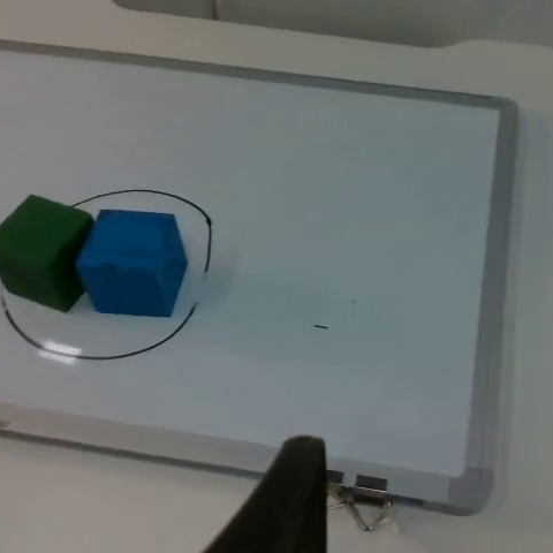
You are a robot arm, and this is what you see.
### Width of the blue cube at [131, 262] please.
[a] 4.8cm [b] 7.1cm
[b]

